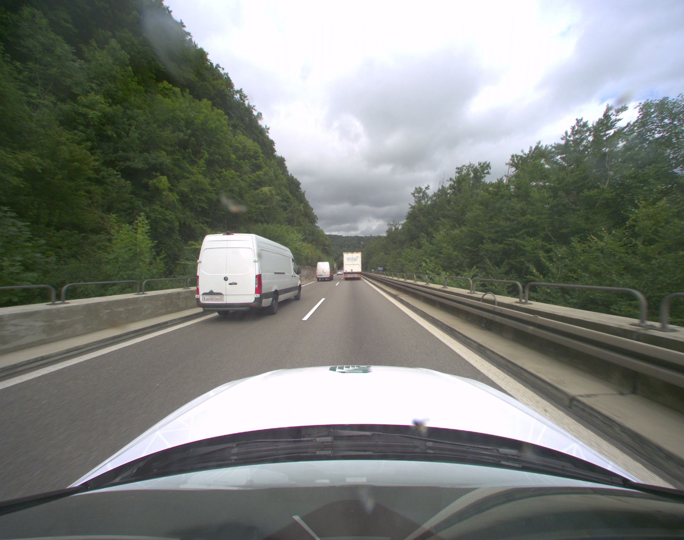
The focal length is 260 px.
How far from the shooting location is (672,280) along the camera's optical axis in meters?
7.63

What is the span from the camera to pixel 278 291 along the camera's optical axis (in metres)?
9.50

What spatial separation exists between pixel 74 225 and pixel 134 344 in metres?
13.9

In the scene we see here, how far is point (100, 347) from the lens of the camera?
203 inches

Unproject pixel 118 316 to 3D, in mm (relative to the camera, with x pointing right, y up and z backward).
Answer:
(-5694, -1192, -6393)

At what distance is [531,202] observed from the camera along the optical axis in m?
18.7

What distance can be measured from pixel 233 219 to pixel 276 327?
32992mm

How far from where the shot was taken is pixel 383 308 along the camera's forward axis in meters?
9.88

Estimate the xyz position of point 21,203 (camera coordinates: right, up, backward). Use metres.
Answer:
(-13.42, 2.66, -10.55)

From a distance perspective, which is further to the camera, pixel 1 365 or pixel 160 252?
pixel 160 252

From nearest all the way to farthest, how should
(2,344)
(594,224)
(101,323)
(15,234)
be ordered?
(2,344)
(101,323)
(15,234)
(594,224)

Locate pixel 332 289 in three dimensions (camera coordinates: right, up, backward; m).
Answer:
(-1.08, -1.59, -19.95)

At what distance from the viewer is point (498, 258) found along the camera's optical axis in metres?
21.6

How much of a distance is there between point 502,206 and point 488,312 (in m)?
21.5

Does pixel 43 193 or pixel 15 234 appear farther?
pixel 43 193

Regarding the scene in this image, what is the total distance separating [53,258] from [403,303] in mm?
13378

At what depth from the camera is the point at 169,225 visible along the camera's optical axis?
2108 centimetres

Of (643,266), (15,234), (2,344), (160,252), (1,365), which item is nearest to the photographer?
(1,365)

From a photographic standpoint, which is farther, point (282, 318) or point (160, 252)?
point (160, 252)

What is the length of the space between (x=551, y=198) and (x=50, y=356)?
817 inches

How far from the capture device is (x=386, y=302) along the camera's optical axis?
11698mm

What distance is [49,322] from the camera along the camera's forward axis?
4.92m

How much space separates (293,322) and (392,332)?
2.88 meters
